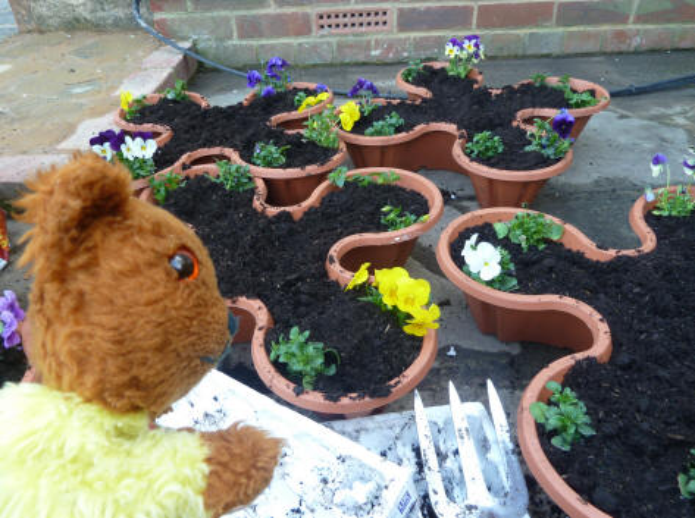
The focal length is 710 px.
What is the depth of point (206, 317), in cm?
48.5
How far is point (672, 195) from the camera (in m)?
0.92
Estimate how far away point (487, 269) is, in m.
0.79
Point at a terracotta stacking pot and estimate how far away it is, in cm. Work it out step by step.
Location: (542, 329)
Edge pixels: (516, 209), (569, 514)
Size in pixels = √((569 − 516)² + (514 − 209)²) = 310 px
Real size ≈ 35.0 cm
Depth = focal length × real size / size in pixels = 710 × 35.0 / 310 = 80.2 cm
